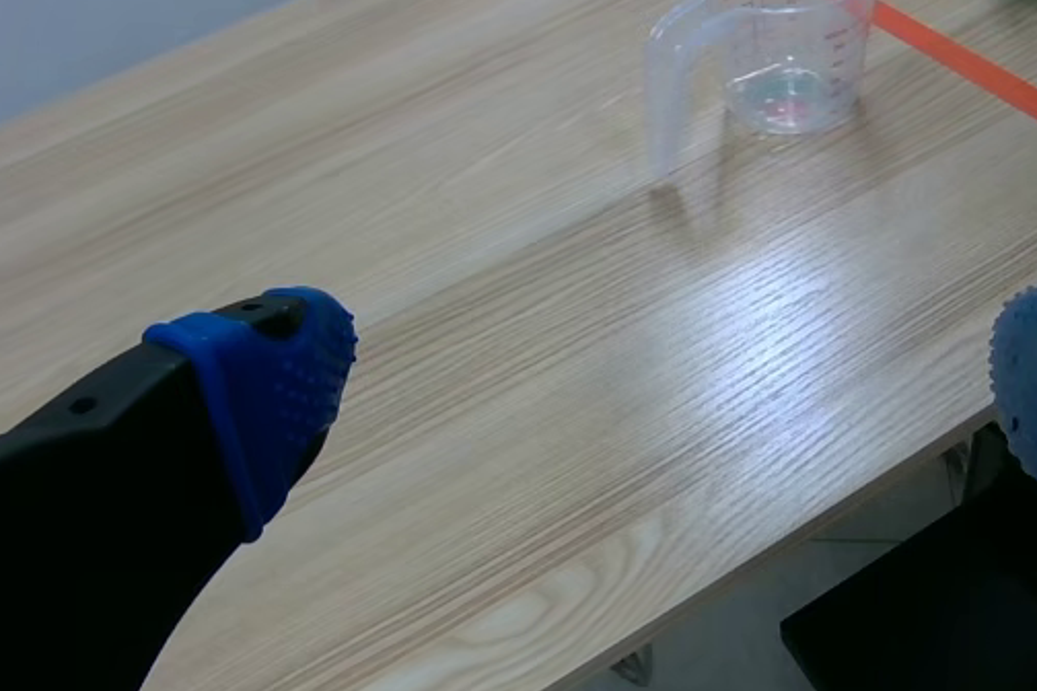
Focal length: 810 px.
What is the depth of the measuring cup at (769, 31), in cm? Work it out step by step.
Physical size: about 11.4 cm
Edges: (647, 68), (874, 0)
Size in the image = sqrt((874 - 647)^2 + (68 - 0)^2) = 237 px
Distance from the camera = focal length * physical size / size in the image = 810 * 11.4 / 237 = 39.0 cm
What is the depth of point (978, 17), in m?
0.478
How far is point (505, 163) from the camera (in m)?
0.471
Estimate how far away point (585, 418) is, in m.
0.350
